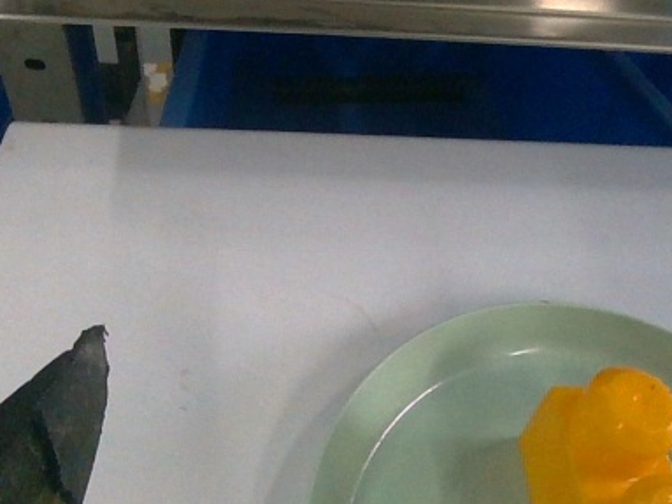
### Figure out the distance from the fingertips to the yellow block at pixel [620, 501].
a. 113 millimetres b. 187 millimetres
a

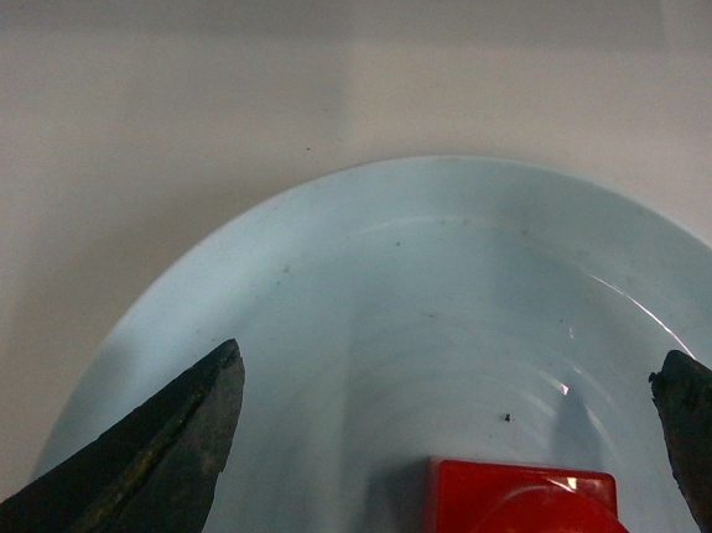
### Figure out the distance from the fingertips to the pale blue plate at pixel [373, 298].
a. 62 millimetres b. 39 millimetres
b

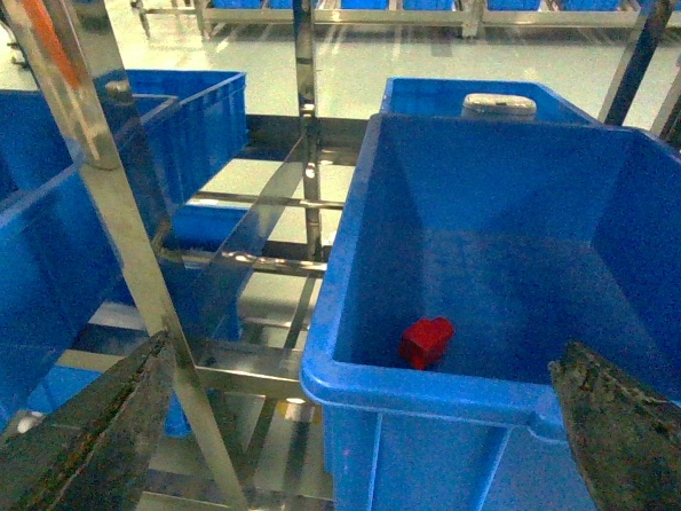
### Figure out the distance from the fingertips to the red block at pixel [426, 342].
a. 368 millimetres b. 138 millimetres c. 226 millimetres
a

